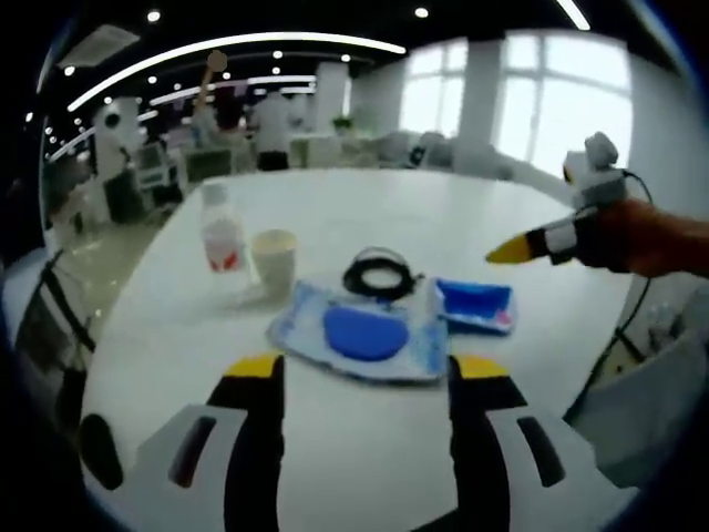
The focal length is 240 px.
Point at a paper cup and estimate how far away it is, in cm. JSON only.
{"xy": [274, 258], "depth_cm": 28.5}
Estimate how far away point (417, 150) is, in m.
2.493
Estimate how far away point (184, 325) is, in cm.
25.1
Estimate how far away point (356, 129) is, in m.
3.331
